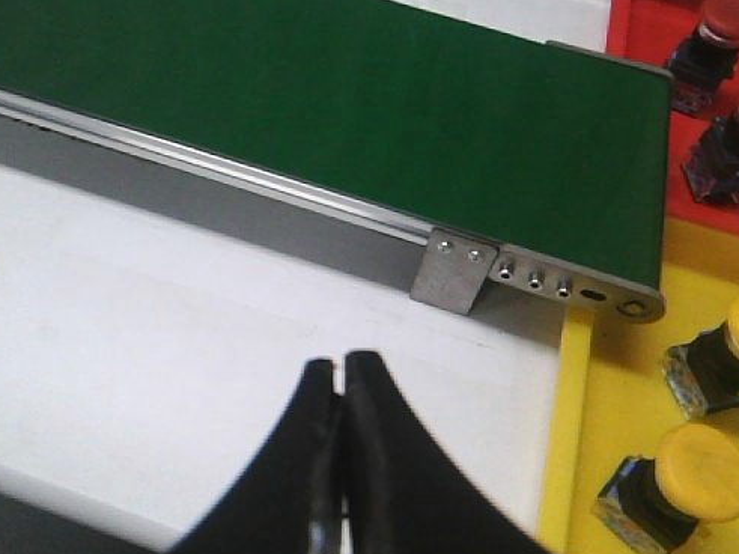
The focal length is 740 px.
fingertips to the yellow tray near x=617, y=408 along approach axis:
226 millimetres
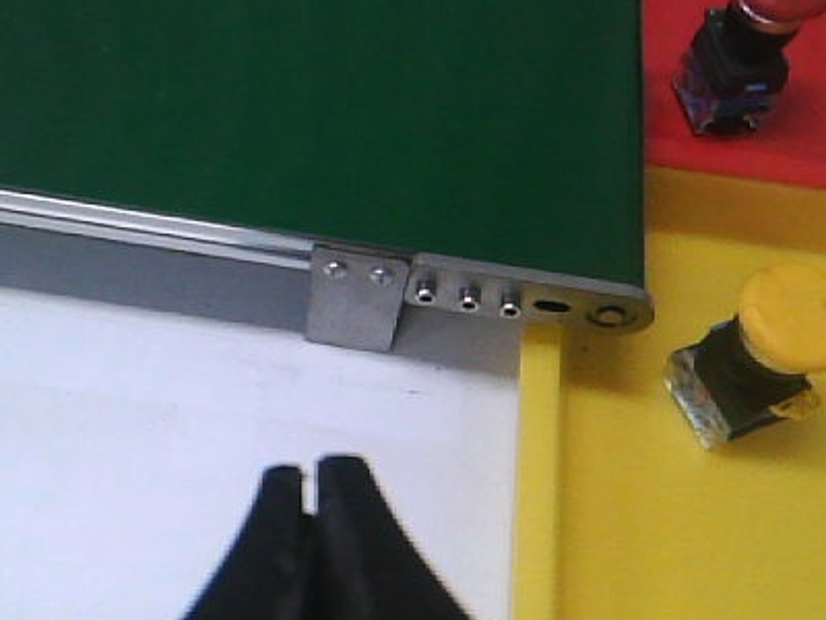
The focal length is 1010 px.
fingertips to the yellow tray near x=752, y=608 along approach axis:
189 millimetres
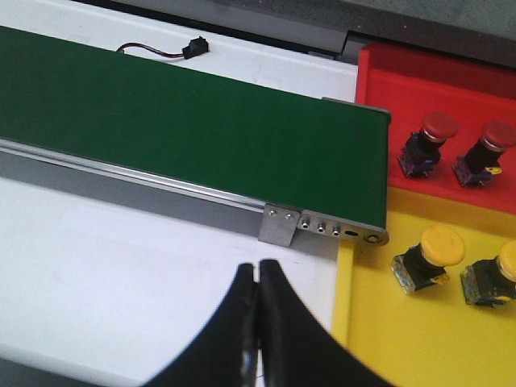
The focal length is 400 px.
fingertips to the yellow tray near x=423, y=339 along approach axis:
199 millimetres
